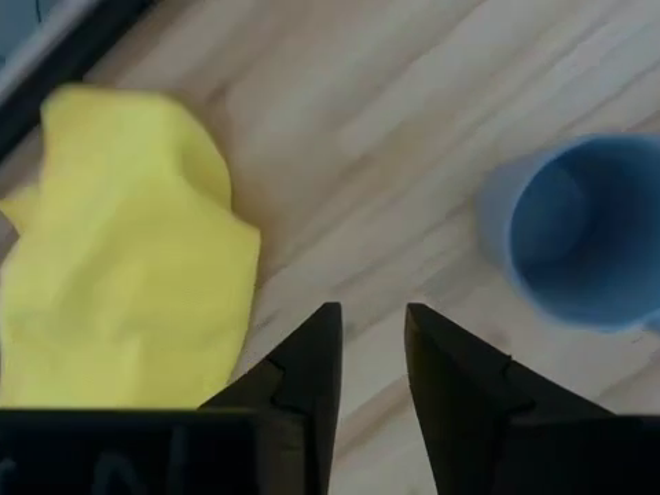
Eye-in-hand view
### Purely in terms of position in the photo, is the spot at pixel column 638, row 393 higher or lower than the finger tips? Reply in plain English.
In the photo, the spot at pixel column 638, row 393 appears lower than the finger tips.

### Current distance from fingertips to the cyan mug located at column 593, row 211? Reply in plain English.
The separation between the fingertips and the cyan mug located at column 593, row 211 measures 22.5 cm.

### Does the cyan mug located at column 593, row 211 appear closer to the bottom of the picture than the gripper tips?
No.

